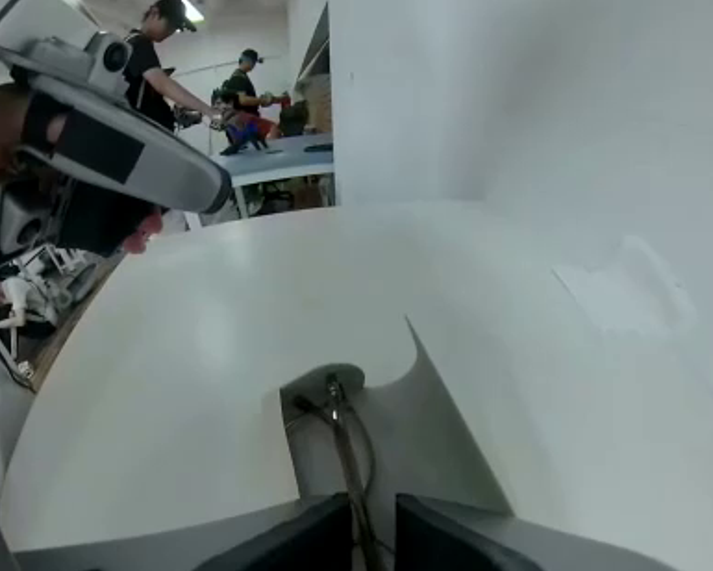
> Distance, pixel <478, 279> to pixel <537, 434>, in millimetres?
About 171 millimetres apart.
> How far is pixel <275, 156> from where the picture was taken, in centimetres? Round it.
Looks like 112 centimetres.
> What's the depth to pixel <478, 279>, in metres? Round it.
Somewhere near 0.27 metres.
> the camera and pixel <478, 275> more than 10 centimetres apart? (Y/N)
Y
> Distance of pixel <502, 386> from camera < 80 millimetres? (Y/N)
N
